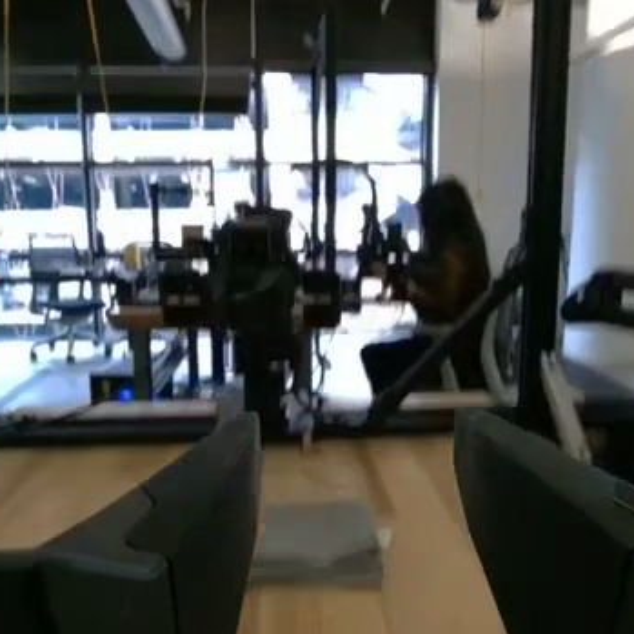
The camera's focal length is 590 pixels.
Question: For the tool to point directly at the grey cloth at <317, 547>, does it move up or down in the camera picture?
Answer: Down.

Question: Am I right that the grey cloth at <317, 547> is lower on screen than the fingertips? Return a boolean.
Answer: True.

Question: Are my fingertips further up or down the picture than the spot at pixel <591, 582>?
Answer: Up.

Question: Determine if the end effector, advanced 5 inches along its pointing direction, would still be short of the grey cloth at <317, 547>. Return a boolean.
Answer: True

